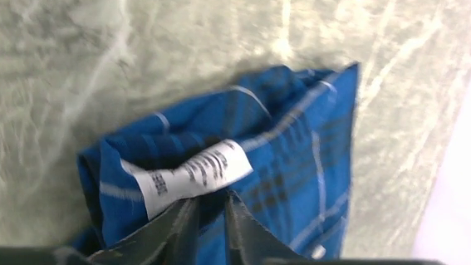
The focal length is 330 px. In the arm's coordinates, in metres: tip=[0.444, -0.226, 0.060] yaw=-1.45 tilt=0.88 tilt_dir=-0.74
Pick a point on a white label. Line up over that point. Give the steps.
White label: pixel (196, 174)
Where the gripper would land: (207, 194)
Gap right in the picture ~ -0.005 m
Gap up in the picture ~ 0.011 m
Picture right, in the arm's axes = (cos(yaw), sin(yaw)) = (cos(-1.45), sin(-1.45)) = (0.121, -0.993)
Picture up, in the arm's axes = (-sin(yaw), cos(yaw)) = (0.993, 0.121)
Move = gap right * picture right + gap up * picture up = -0.005 * (0.121, -0.993) + 0.011 * (0.993, 0.121) = (0.010, 0.006) m
Goal = tip + move = (0.444, -0.226) + (0.010, 0.006) = (0.454, -0.220) m
Distance to move = sqrt(0.010**2 + 0.006**2) = 0.012 m
Already lined up (within 0.02 m)? 0.012 < 0.02, so yes
